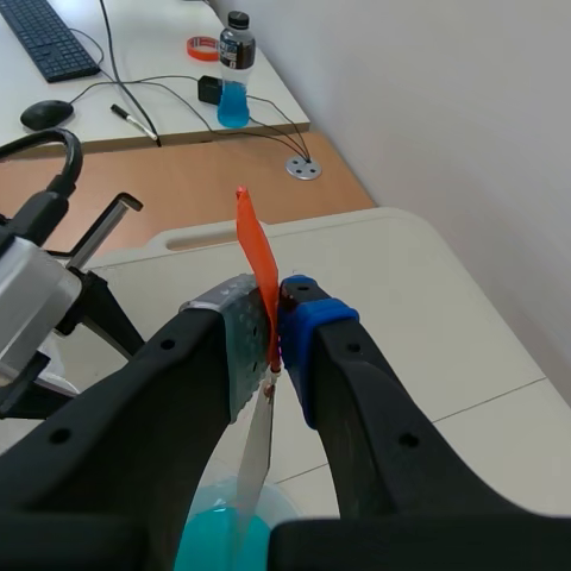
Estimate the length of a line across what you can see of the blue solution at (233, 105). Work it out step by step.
Actual size ~ 9.0 cm
Opposite edges: (233, 82), (233, 127)
Size in pixels = 127 - 82 = 45 px
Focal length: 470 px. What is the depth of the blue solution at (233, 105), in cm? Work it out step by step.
Depth = focal length * actual size / size in pixels = 470 * 9.0 / 45 = 94.0 cm
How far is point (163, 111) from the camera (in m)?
0.977
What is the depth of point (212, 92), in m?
1.000
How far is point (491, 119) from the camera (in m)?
0.633
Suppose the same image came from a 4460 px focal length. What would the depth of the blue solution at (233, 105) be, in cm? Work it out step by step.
Depth = focal length * actual size / size in pixels = 4460 * 9.0 / 45 = 892.0 cm
